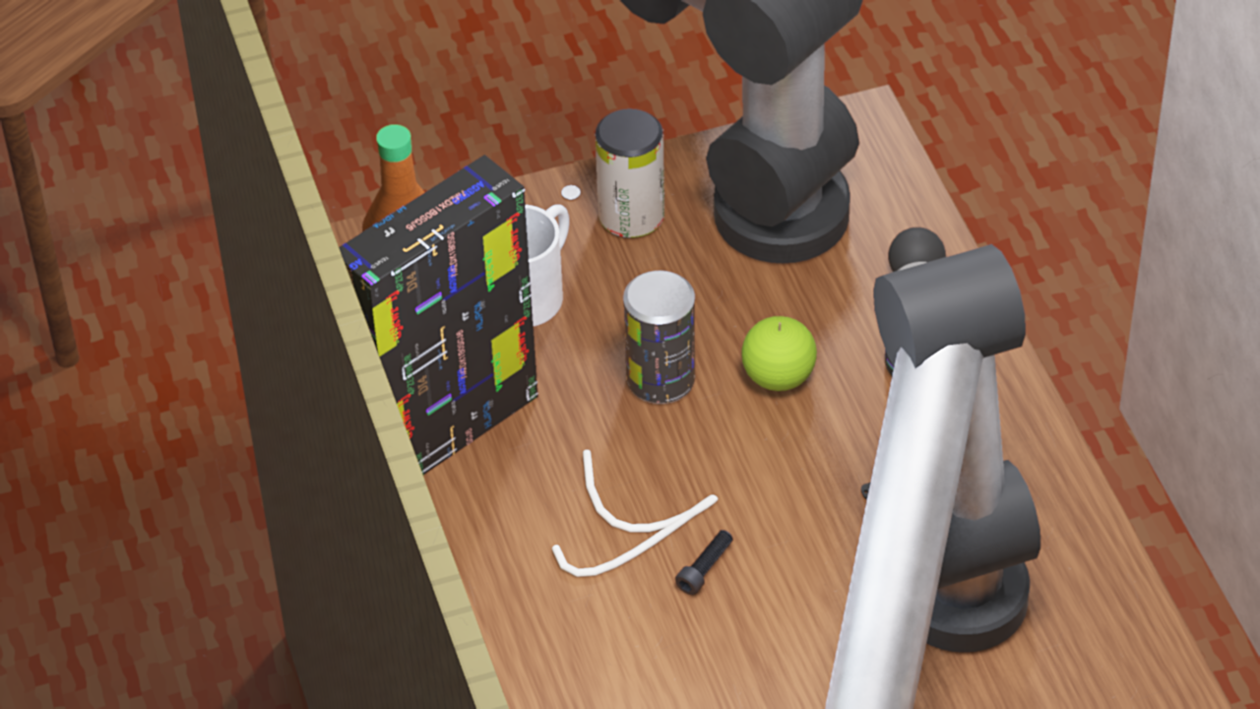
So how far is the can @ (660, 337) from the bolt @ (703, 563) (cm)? 22 cm
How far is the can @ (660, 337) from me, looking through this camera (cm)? 302 cm
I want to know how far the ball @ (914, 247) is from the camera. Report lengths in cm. 315 cm
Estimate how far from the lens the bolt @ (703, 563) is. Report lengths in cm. 295 cm
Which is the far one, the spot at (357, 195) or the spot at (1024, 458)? the spot at (357, 195)
